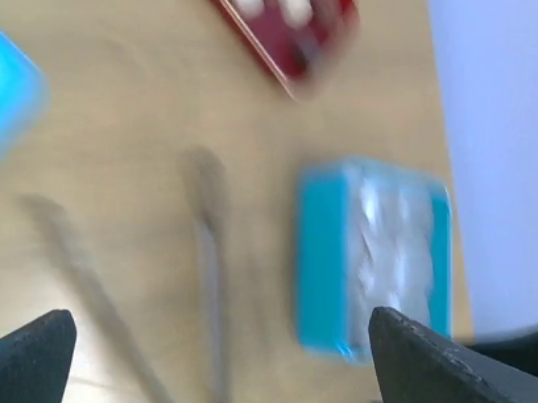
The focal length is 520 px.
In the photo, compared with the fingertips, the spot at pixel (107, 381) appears lower.
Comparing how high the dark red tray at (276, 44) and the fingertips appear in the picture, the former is higher.
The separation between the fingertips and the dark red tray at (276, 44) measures 430 millimeters.
